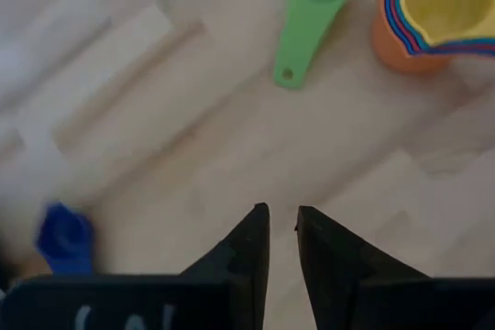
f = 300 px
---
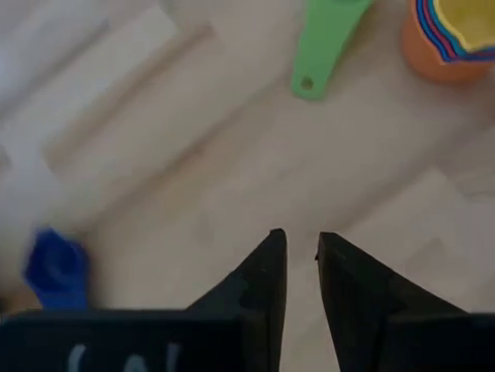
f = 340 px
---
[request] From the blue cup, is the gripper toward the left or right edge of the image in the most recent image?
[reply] Right
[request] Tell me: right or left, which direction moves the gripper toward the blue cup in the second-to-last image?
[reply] Left
